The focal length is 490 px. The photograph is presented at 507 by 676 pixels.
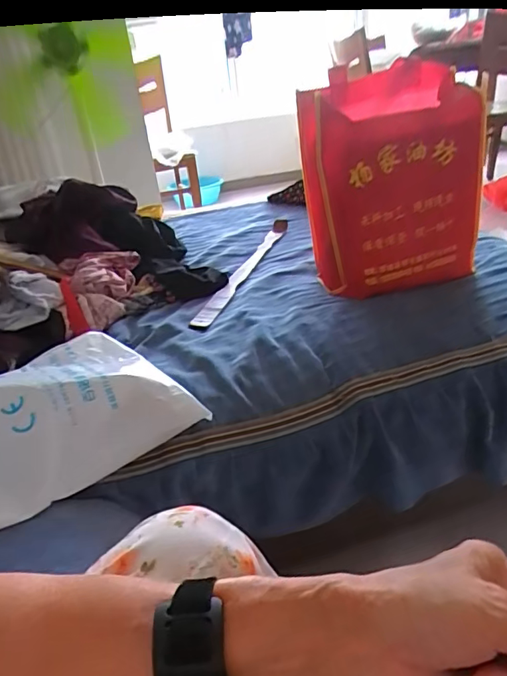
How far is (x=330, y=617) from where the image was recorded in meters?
0.237

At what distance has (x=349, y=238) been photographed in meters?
0.782

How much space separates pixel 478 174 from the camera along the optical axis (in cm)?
78.4

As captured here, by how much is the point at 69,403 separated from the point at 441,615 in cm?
43.6

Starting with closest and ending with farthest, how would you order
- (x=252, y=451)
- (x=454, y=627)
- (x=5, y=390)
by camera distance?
(x=454, y=627), (x=5, y=390), (x=252, y=451)

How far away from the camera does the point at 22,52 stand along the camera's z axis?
1.639 meters

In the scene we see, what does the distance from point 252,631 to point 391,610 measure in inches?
2.76

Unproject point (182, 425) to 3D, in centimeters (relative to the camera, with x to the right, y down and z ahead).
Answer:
(-8.4, 10.3, 58.0)

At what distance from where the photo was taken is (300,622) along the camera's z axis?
240 mm

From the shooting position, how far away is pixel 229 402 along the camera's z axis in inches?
24.52

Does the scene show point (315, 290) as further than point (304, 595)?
Yes

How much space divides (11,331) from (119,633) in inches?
24.92

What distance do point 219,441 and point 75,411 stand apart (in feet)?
0.549

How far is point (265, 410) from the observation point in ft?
2.038

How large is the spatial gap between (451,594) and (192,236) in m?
1.069

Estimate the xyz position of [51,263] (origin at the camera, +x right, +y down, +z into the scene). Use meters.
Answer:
(-0.377, -0.139, 0.920)

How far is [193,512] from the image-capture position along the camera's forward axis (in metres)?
0.364

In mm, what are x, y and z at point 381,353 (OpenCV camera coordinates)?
(171, 21, 657)

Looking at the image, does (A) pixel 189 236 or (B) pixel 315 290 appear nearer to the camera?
(B) pixel 315 290

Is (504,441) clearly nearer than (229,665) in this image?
No

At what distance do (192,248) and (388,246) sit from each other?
476 mm

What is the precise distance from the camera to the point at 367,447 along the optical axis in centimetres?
61.9

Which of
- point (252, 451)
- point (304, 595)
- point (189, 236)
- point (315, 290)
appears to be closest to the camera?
point (304, 595)
